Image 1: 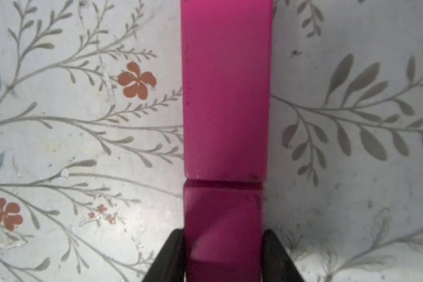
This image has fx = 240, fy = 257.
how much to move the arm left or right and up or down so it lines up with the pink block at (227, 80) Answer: Right by 0.0 inches; up by 2.4 inches.
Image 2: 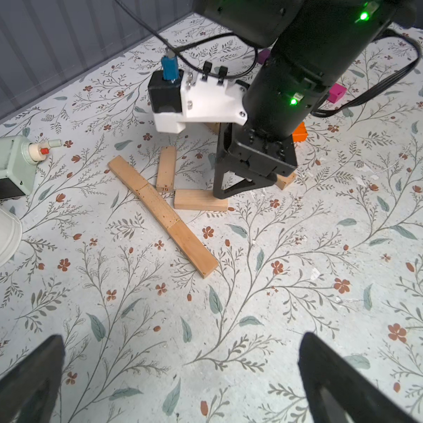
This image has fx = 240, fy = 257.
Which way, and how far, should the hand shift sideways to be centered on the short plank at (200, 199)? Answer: Right by 1.2 inches.
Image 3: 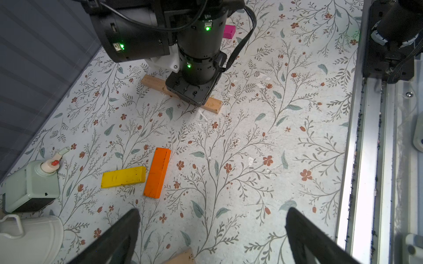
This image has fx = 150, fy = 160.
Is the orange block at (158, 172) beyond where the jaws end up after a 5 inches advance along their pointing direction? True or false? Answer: True.
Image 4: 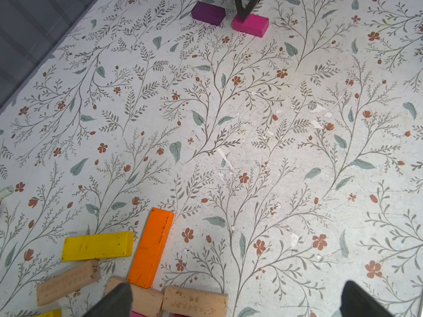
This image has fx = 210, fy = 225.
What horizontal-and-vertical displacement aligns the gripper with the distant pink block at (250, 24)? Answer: Right by 1.1 inches; up by 5.3 inches.
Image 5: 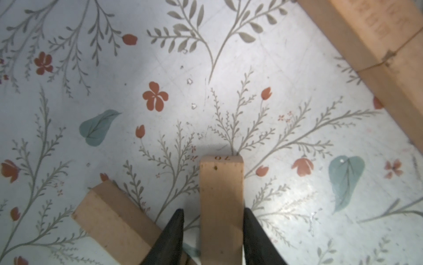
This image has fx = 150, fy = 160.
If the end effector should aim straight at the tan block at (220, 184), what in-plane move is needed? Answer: Right by 0.2 inches; up by 1.1 inches.
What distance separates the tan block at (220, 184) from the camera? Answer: 3.2 inches.
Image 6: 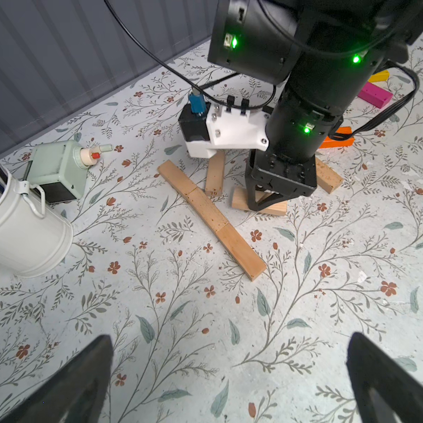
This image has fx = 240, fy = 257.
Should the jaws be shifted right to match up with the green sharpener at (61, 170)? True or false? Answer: False.
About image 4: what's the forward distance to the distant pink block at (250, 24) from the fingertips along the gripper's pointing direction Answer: 14.8 inches.
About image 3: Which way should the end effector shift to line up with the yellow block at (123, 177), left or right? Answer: Left.
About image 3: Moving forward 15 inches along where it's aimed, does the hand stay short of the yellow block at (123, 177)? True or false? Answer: False.
